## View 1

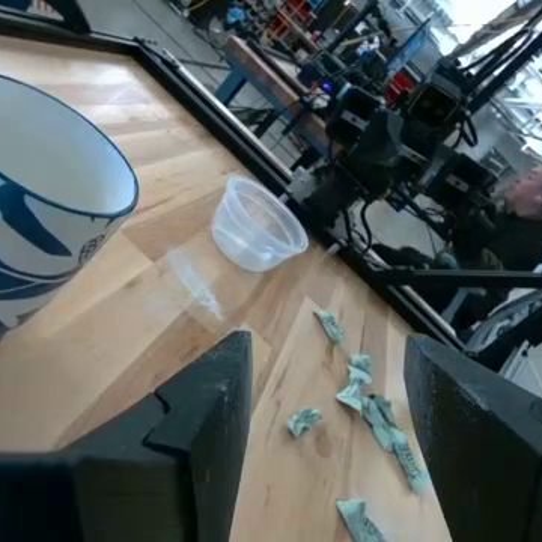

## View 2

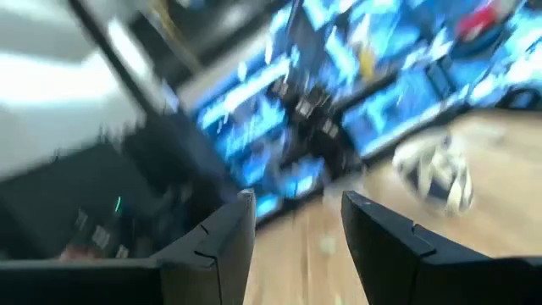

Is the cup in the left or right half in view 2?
right
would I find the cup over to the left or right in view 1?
left
